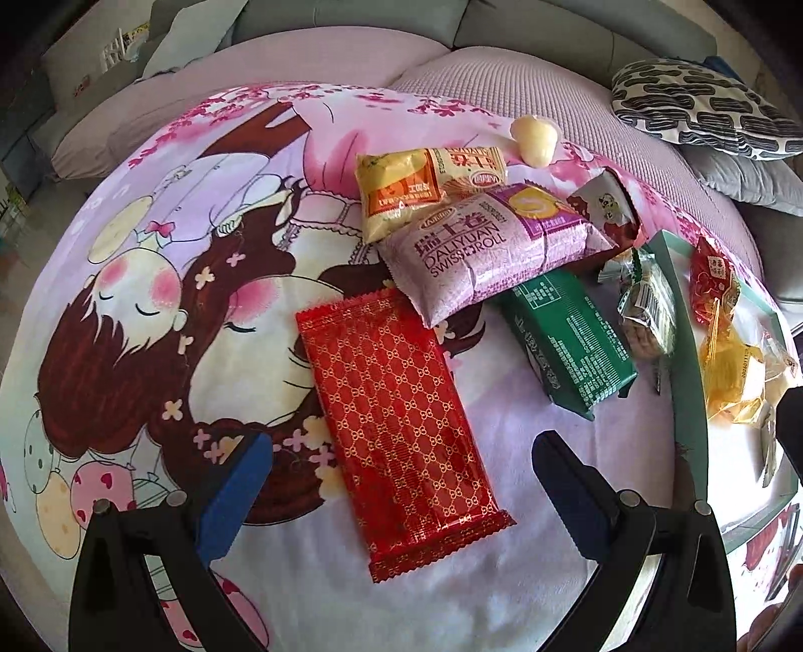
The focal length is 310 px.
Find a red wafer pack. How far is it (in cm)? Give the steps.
Location: (397, 417)
Opposite edges: (335, 448), (461, 402)
Apparent span = √((461 - 335)² + (448 - 402)²) = 134 px
True span ≈ 5.6 cm
Depth = focal length · true span / apparent span = 310 · 5.6 / 134 = 13.0 cm
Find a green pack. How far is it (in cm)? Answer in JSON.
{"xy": [567, 336], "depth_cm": 12.2}
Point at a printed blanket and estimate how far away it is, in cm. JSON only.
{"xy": [151, 301], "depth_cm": 13.9}
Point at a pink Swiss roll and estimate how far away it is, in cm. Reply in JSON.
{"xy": [482, 251], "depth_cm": 11.5}
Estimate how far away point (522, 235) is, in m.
0.115
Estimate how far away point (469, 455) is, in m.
0.119
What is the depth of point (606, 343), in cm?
12.1
